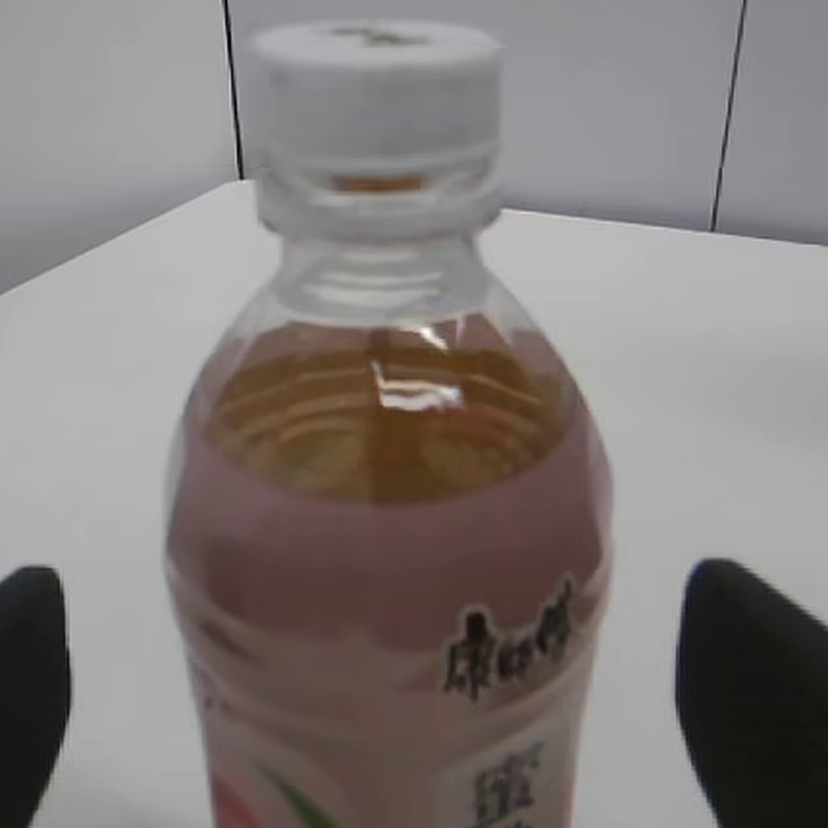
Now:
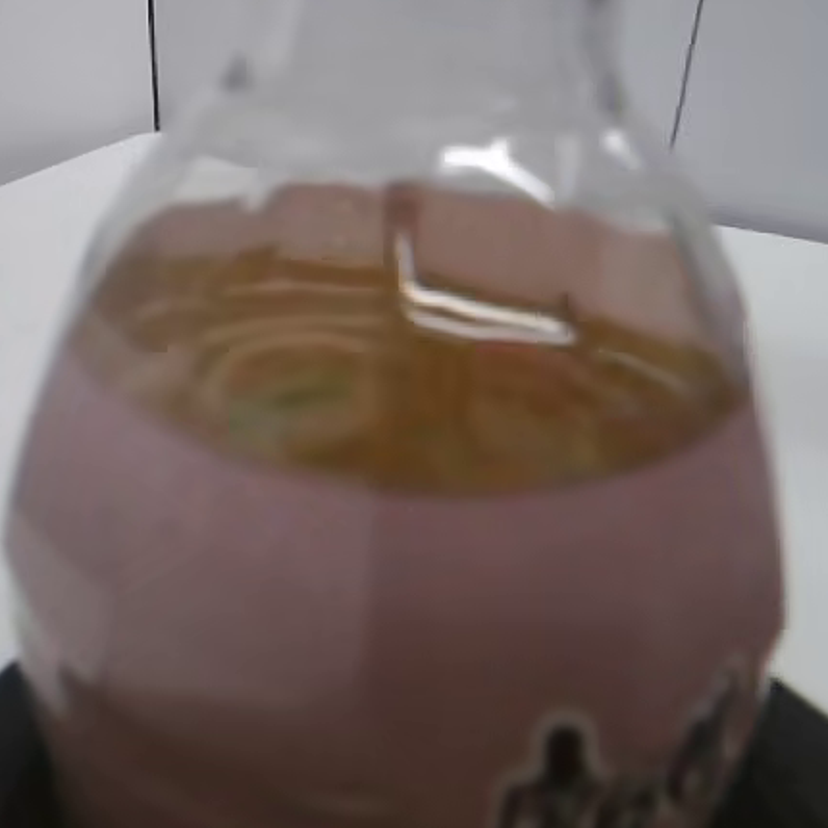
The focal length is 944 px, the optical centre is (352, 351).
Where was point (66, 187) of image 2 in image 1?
[164, 236]
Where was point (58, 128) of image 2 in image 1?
[154, 179]
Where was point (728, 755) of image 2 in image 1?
on the gripper
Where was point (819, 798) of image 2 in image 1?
on the gripper
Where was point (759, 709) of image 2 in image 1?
on the gripper
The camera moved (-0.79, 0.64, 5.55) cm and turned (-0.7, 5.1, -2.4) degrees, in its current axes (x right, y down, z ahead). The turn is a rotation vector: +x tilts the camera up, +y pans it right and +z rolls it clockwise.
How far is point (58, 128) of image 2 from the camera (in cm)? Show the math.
Same point in image 1: (154, 179)
Lens distortion: small
Corrected for the turn = (154, 179) rotated by (0.7, -5.1, 2.4) degrees = (72, 153)
Parallax in y = 153 - 128 = 25 px
Pixels from centre = 153 - 351 = -198 px
Depth = (focal length · move down - pixels from centre · move ahead) / parallax = (944 · 0.64 - (-198) · 5.55) / 25 = (604.16 - (-1098.9)) / 25 = 1703.06 / 25 = 68.1 cm
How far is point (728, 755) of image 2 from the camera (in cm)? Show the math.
Same point in image 1: it moves with the camera, so can't triangulate
Depth by eye ≈ 8.2 cm
